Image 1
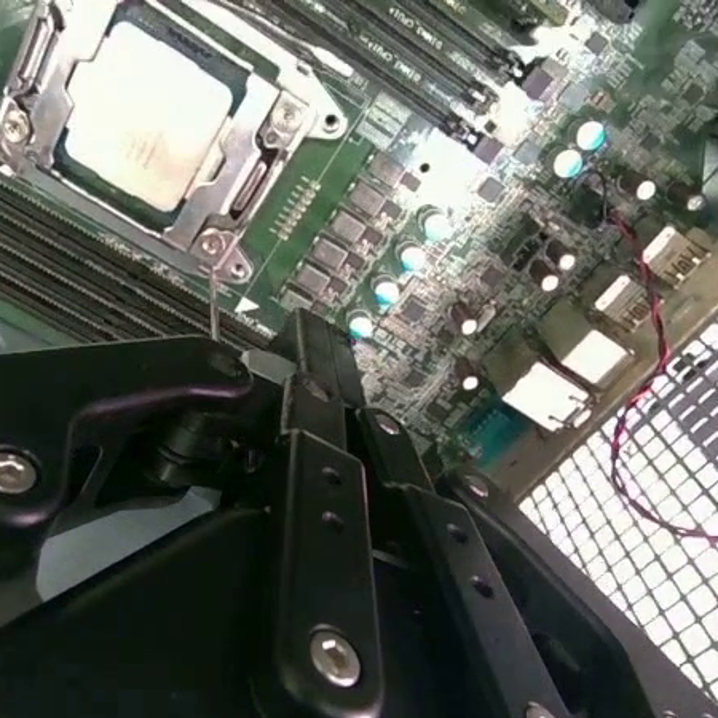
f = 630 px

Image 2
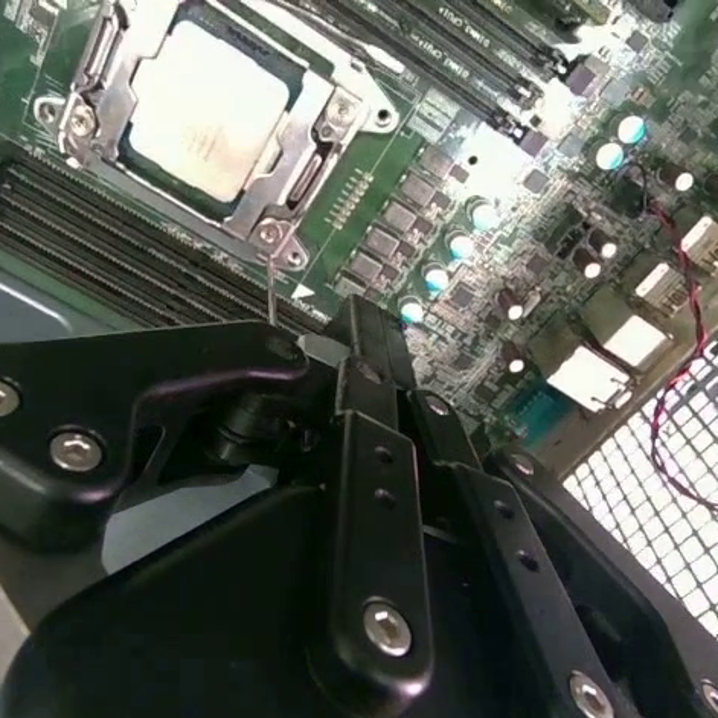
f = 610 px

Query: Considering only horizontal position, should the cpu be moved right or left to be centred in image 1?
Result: right
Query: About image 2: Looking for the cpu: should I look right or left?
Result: left
